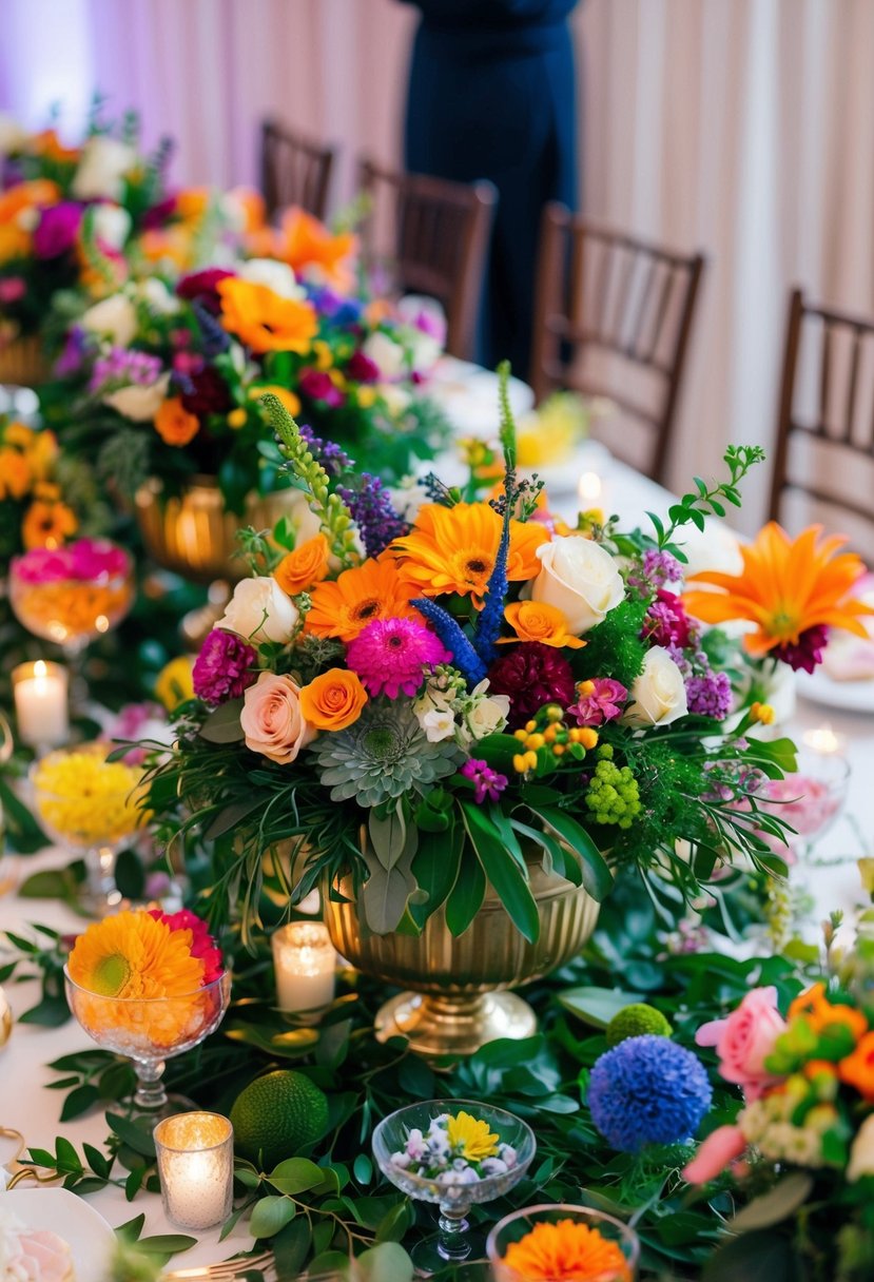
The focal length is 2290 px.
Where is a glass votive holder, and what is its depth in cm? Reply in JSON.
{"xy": [195, 1168], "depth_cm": 144.2}
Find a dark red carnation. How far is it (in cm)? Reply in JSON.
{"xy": [532, 680], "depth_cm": 147.9}
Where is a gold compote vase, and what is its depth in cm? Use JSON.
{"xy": [465, 963], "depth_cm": 153.4}
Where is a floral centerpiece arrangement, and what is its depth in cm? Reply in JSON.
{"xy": [468, 705], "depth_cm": 145.7}
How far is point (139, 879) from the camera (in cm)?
182.1
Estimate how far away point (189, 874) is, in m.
1.817
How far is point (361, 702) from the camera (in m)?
1.467
